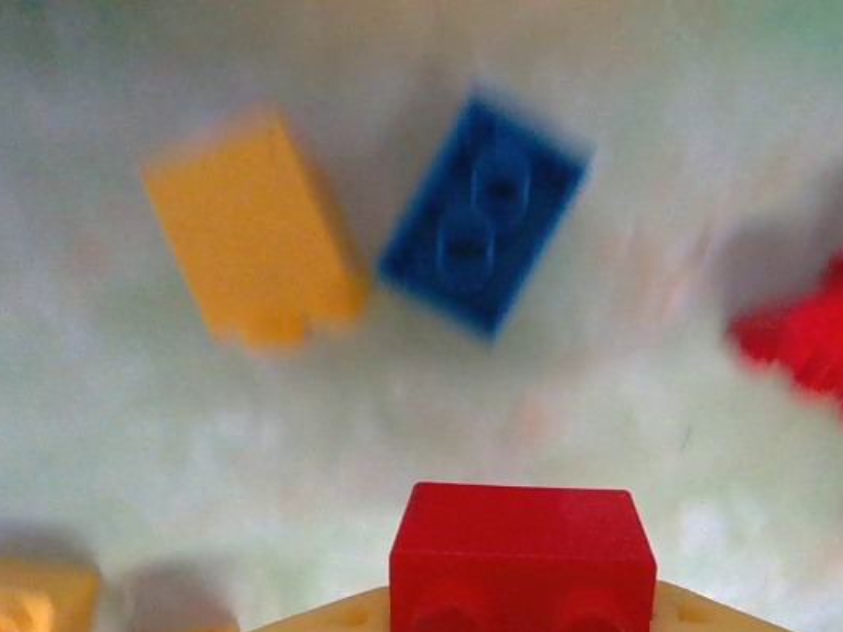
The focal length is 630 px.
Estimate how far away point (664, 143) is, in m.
0.165
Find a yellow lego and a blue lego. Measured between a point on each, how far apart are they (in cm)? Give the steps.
Yellow lego: pixel (258, 240), depth ~ 13.2 cm
Blue lego: pixel (496, 192), depth ~ 14.7 cm
Gap across the image ~ 5.2 cm
Depth gap = 14.7 - 13.2 = 1.5 cm
Total distance = sqrt(gap across the image**2 + depth gap**2) = sqrt(5.2**2 + 1.5**2) = 5.4 cm
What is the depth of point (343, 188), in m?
0.163
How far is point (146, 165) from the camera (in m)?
0.160
